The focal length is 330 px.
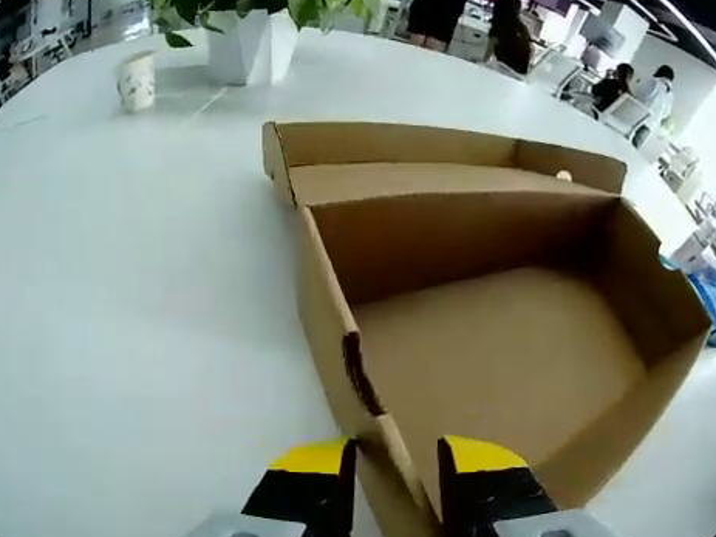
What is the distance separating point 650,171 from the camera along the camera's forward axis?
68.6cm

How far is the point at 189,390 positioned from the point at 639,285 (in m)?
0.369

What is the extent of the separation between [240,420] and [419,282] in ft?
0.479

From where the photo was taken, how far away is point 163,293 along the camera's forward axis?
0.198 metres

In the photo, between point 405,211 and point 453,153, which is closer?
point 405,211

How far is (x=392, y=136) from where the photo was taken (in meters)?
0.290

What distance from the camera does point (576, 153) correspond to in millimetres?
276

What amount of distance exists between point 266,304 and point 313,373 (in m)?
0.056

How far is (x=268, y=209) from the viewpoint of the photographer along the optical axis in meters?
0.261

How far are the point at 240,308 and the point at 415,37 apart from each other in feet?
9.107

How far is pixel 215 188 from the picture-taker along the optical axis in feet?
0.885

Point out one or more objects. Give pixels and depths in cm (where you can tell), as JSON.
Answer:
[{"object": "shoe box", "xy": [512, 345], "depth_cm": 21.0}, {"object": "paper cup", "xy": [135, 79]}]

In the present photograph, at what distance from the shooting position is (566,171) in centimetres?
29.0

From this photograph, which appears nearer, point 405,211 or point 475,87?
point 405,211

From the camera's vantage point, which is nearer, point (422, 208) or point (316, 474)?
point (316, 474)

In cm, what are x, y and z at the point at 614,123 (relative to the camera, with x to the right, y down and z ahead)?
(226.9, -142.3, 208.5)

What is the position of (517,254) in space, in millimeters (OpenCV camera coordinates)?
(128, -13, 243)

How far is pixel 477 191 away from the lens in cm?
17.4
